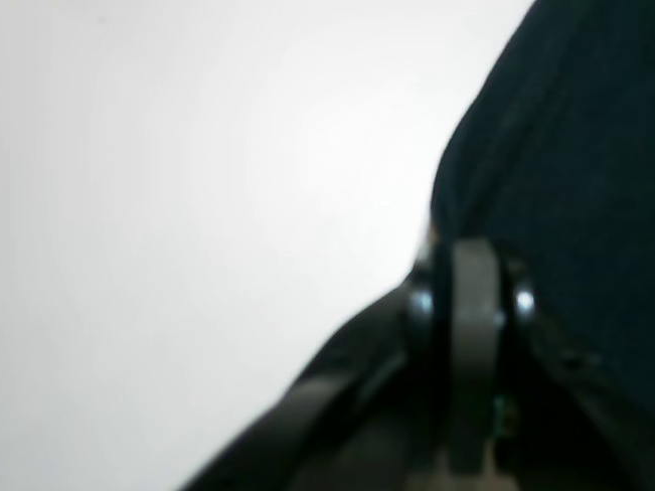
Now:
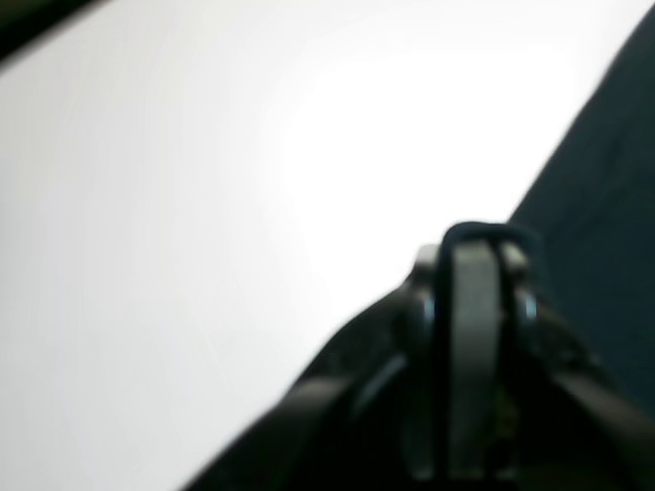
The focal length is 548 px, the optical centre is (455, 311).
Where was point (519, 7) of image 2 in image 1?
out of view
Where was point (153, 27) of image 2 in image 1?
out of view
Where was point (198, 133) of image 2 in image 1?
out of view
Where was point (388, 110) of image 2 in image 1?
out of view
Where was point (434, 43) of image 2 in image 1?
out of view
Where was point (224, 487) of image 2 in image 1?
on the gripper
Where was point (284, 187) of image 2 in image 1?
out of view
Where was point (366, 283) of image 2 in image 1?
out of view
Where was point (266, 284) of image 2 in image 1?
out of view
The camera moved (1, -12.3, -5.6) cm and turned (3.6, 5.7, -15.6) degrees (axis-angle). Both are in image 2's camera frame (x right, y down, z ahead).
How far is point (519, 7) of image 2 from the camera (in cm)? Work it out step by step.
In image 1: out of view, so can't triangulate
Depth by eye ≈ 29.4 cm
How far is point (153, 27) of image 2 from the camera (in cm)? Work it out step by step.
In image 1: out of view, so can't triangulate
Depth by eye ≈ 24.8 cm
